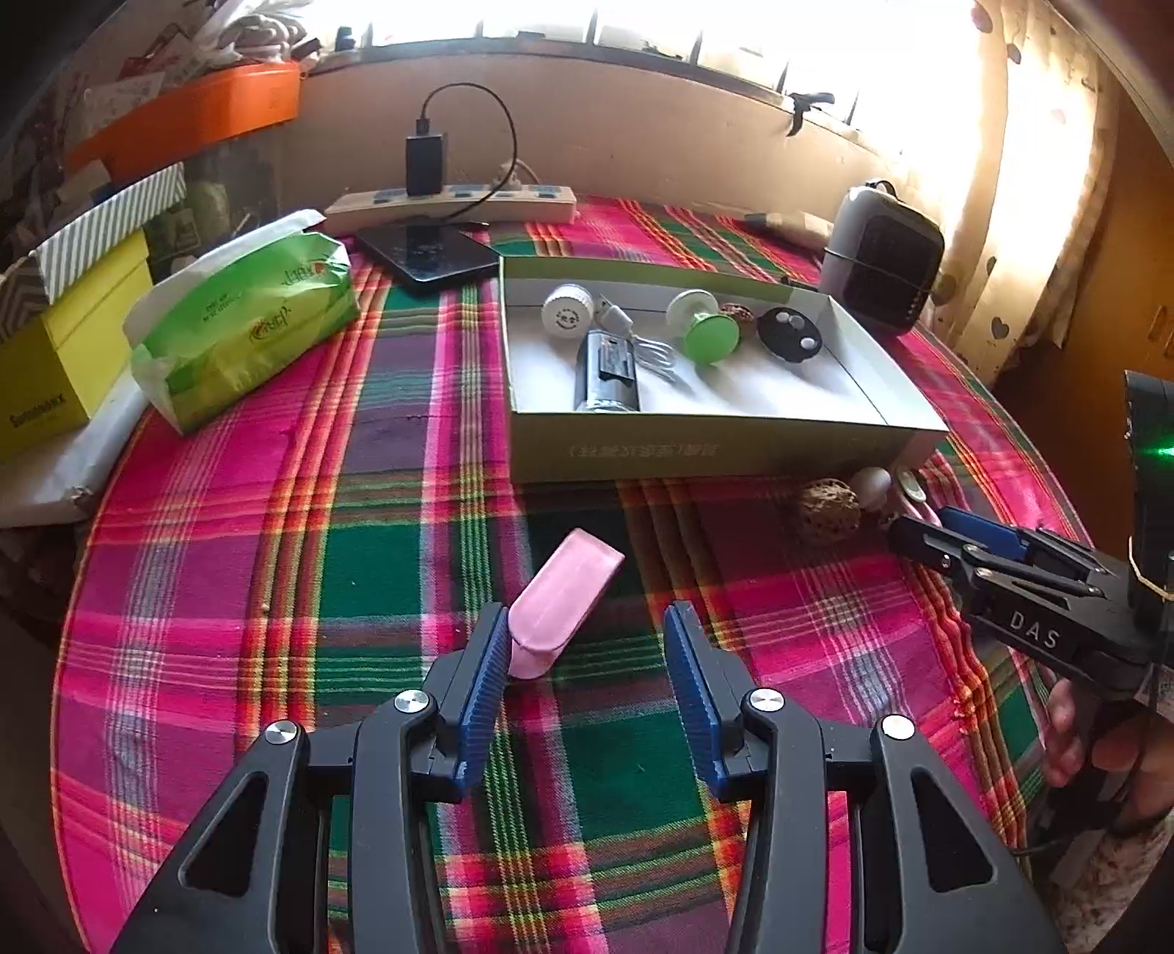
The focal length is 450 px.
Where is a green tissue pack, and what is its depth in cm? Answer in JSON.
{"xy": [266, 306], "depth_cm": 17.7}
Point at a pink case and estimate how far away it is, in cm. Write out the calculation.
Location: (569, 584)
Endpoints: (526, 586), (580, 624)
Size in pixels = √((580 − 526)² + (624 − 586)²) = 66 px
Real size ≈ 1.9 cm
Distance from the camera = focal length × real size ÷ size in pixels = 450 × 1.9 ÷ 66 = 13.0 cm
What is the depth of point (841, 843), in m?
0.097
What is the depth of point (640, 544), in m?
0.164
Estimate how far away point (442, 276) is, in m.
0.262
